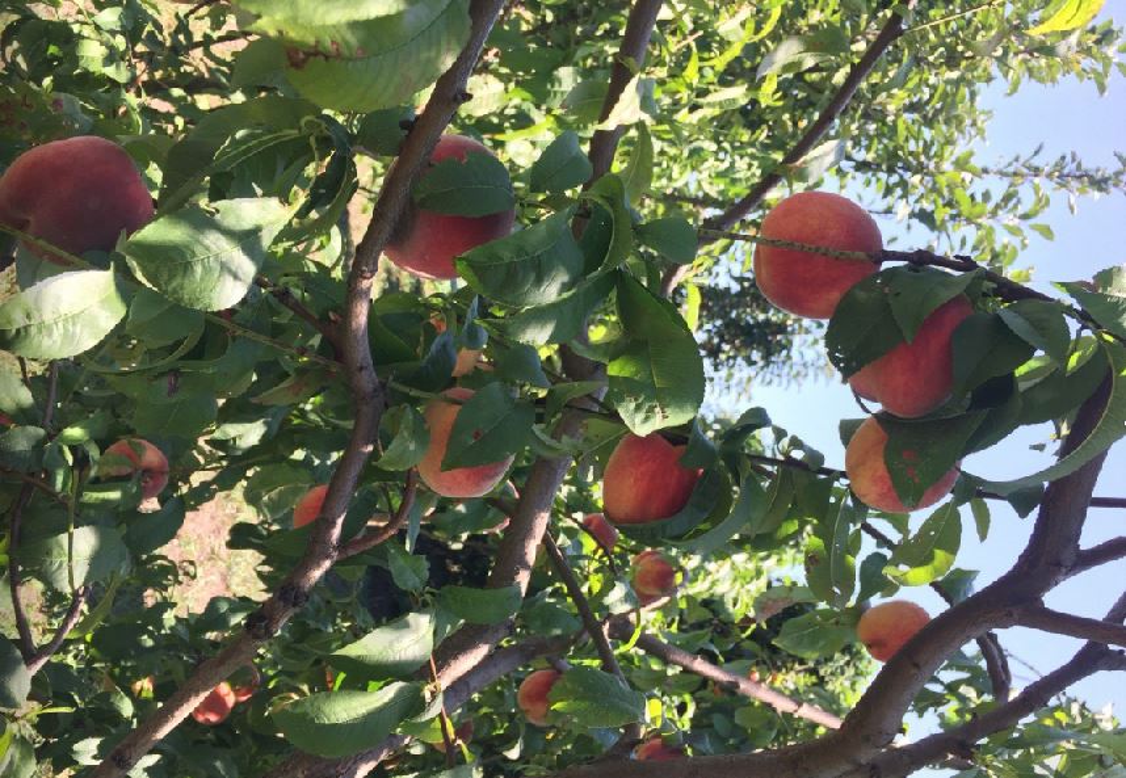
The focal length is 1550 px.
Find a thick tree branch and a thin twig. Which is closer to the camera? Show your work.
Thick tree branch: pixel (726, 677), depth ≈ 133.1 cm
Thin twig: pixel (59, 631), depth ≈ 107.3 cm
Comparison: 107.3 < 133.1
Answer: thin twig
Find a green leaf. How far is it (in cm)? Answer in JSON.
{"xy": [206, 251], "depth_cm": 71.4}
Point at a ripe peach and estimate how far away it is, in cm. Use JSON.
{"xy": [444, 230], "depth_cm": 88.7}
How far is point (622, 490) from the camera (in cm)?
101.0
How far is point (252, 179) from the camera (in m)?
0.811
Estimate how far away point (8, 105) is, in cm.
112.8
